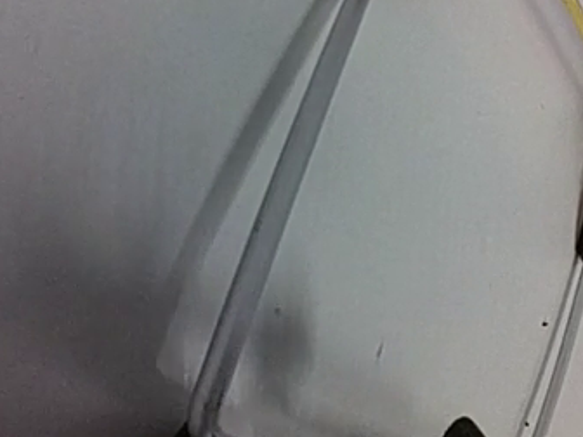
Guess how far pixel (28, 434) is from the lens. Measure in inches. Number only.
3.1
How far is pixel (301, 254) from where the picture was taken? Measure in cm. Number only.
11.3
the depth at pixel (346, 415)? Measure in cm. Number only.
12.6
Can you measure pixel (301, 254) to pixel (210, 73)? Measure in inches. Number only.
1.5
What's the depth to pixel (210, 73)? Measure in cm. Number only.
9.6
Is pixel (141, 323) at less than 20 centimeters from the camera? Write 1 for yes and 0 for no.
1
